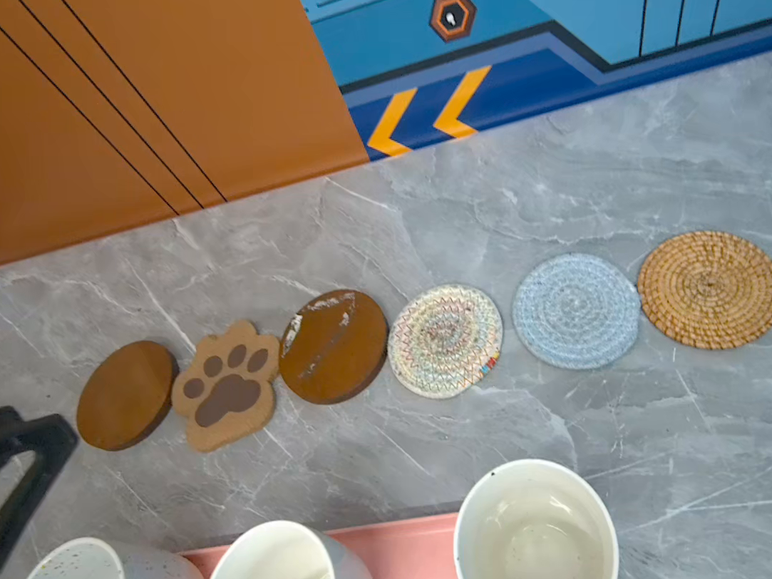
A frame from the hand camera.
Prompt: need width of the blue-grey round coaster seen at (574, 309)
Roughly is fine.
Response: 4 inches

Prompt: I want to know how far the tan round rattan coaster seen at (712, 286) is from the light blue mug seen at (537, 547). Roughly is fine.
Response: 10 inches

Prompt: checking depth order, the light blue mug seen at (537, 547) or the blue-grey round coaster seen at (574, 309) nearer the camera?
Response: The light blue mug

